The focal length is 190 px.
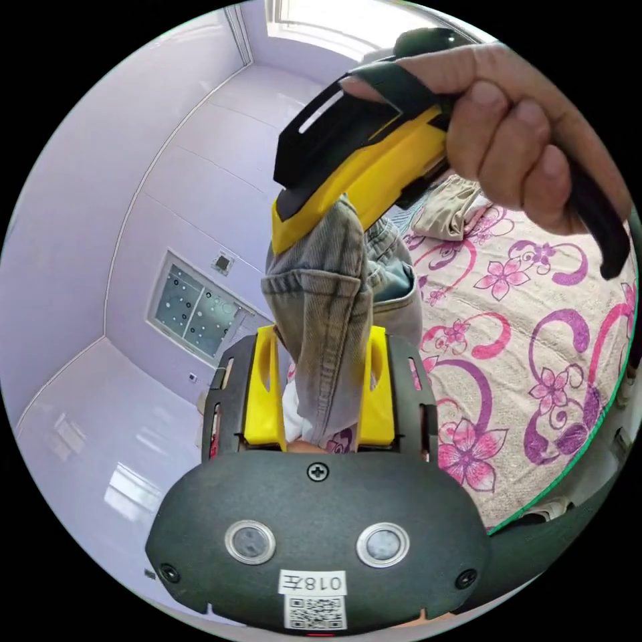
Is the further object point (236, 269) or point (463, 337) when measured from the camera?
point (236, 269)

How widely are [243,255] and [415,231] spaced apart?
1537 millimetres

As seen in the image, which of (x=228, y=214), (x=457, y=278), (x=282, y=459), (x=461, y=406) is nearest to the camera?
(x=282, y=459)

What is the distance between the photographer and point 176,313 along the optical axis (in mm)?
1834

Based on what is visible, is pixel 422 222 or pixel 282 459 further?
pixel 422 222

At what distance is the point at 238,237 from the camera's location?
1.609m

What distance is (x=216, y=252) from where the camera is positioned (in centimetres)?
163.4

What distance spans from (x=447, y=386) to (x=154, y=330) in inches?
114.01

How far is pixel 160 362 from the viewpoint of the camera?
2.049 meters

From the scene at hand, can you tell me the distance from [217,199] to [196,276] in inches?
32.71

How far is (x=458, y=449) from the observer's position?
249 mm

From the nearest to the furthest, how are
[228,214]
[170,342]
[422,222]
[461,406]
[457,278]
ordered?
[461,406] → [457,278] → [422,222] → [228,214] → [170,342]

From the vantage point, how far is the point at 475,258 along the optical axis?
0.468 metres

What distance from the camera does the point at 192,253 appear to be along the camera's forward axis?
5.235 feet

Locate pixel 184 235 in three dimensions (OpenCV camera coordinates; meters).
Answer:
(-1.446, -0.939, 1.504)

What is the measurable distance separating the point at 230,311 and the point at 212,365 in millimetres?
823

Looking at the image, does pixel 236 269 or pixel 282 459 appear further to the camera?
pixel 236 269

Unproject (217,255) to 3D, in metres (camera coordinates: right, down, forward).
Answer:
(-1.071, -0.709, 1.647)

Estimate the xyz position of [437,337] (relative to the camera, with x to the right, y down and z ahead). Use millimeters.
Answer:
(323, 32, 470)

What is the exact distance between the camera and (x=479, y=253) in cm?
46.2

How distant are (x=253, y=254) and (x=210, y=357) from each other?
4.575 feet

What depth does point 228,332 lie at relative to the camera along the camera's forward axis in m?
2.008

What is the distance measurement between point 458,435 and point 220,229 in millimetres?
2150
